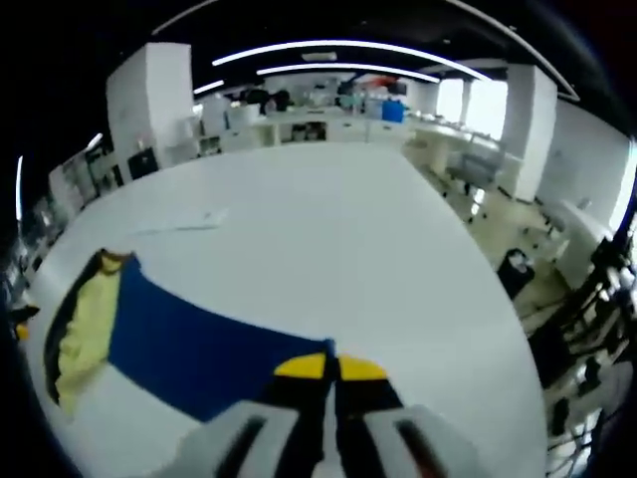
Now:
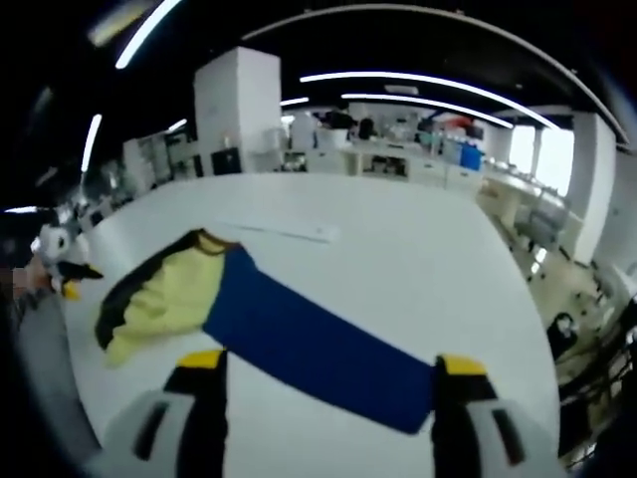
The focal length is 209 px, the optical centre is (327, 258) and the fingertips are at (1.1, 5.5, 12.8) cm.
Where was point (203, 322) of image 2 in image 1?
[107, 353]
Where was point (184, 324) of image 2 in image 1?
[93, 360]
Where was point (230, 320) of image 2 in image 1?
[128, 345]
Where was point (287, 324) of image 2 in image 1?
[172, 337]
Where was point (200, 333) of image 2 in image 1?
[108, 365]
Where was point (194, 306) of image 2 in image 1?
[99, 337]
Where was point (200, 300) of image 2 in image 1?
[103, 329]
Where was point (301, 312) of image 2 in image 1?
[184, 319]
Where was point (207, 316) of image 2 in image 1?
[109, 346]
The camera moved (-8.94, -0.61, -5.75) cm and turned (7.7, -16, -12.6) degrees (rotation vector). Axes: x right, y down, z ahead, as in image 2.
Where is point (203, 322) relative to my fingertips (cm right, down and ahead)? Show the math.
In image 1: (107, 353)
Lens distortion: too large to triangulate
Depth: about 25.2 cm
Right of the camera: about -17.8 cm
Down from the camera: about 9.2 cm
Offset = (right, down, depth) - fingertips = (-17.8, 9.2, 25.2) - (1.1, 5.5, 12.8) = (-18.9, 3.7, 12.4) cm
Between the fingers? no
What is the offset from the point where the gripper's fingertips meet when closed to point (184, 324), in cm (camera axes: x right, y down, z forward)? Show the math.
In image 1: (93, 360)
Lens distortion: too large to triangulate
Depth: about 23.7 cm
Right of the camera: about -20.5 cm
Down from the camera: about 9.4 cm
Offset = (right, down, depth) - fingertips = (-20.5, 9.4, 23.7) - (1.1, 5.5, 12.8) = (-21.6, 3.9, 10.9) cm
Between the fingers? no
